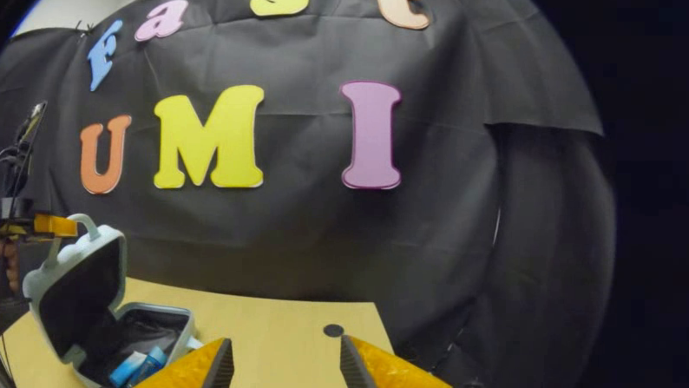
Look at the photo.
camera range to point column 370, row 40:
732 mm
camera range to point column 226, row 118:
730 mm
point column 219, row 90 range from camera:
739 mm
